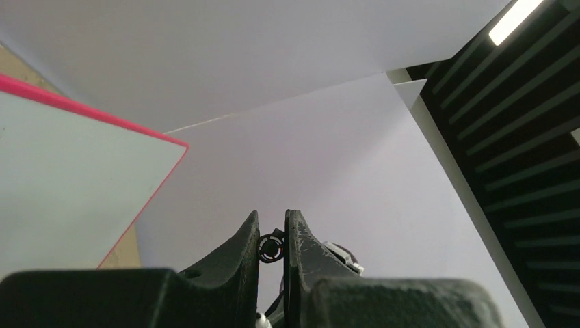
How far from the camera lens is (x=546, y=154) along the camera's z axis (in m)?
2.04

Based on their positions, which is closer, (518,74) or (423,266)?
(423,266)

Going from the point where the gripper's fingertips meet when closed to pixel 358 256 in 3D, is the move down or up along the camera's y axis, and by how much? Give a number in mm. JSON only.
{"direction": "down", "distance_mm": 222}

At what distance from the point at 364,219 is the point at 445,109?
2394 millimetres

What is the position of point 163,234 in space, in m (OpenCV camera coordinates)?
(-0.373, 0.192, 0.835)

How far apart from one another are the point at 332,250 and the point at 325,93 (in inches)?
28.83

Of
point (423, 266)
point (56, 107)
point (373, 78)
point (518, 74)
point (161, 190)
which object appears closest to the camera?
point (56, 107)

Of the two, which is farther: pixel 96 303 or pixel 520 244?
pixel 520 244

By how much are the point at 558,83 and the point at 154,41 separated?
2382mm

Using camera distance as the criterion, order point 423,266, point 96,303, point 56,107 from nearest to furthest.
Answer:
1. point 96,303
2. point 56,107
3. point 423,266

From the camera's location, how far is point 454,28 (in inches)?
36.88

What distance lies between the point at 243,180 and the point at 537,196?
2.33m

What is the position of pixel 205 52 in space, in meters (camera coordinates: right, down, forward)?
(-0.215, -0.275, 0.707)

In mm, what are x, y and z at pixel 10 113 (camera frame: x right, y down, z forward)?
(-128, -24, 132)

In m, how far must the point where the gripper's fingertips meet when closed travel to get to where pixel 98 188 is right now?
0.21

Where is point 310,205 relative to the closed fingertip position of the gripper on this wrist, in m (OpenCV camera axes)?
(0.056, 0.088, 0.719)

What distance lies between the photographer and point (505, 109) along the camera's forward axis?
224.6 centimetres

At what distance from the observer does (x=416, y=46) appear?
96.3 cm

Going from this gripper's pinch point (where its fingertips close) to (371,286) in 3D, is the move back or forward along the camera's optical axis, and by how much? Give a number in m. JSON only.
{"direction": "back", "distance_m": 0.116}

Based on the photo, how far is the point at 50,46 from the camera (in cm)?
56.4

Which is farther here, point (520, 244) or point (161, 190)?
point (520, 244)

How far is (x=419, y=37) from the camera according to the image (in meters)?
0.92

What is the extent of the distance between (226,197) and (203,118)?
27.3 centimetres

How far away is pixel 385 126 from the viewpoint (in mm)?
962

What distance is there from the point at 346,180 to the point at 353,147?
11.1 centimetres

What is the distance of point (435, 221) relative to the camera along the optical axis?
84.8cm

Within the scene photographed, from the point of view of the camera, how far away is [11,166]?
15.3 centimetres
